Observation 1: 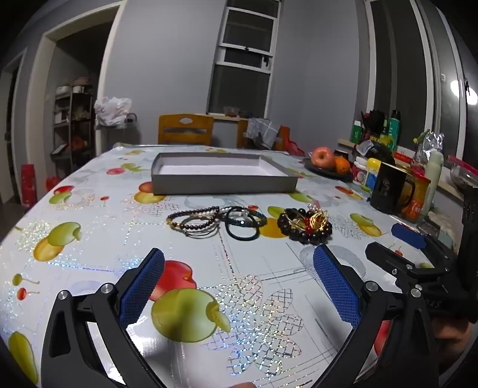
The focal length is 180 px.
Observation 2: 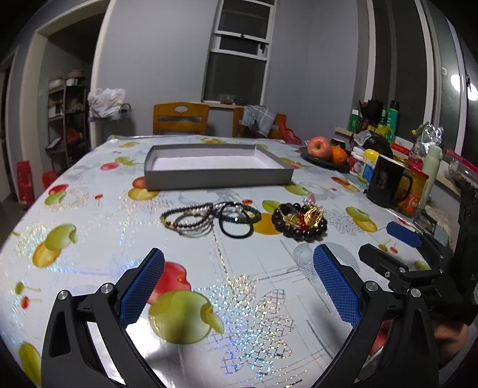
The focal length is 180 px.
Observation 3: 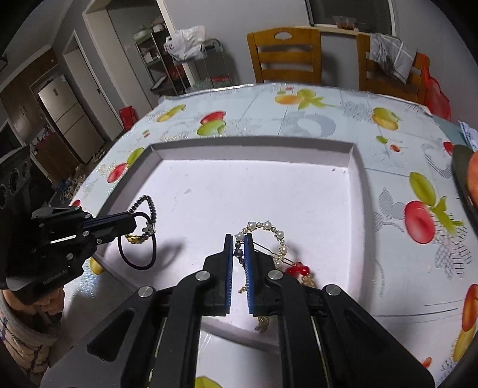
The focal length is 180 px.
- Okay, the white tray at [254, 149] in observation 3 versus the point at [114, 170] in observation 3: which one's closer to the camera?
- Looks like the white tray at [254, 149] in observation 3.
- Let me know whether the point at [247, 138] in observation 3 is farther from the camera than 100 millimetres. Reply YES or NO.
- YES
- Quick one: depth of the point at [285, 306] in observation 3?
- Roughly 60 millimetres from the viewpoint.
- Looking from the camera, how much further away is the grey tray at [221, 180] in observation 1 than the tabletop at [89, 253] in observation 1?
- Estimated 178 millimetres.
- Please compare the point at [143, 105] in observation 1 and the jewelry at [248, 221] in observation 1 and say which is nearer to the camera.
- The nearer one is the jewelry at [248, 221] in observation 1.
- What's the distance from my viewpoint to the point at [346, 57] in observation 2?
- Somewhere near 849 millimetres.
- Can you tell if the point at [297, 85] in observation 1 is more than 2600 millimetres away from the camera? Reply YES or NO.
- NO
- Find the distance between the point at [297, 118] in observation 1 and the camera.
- Somewhere near 1551 millimetres.
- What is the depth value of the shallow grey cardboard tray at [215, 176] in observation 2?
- It's roughly 317 millimetres from the lens.
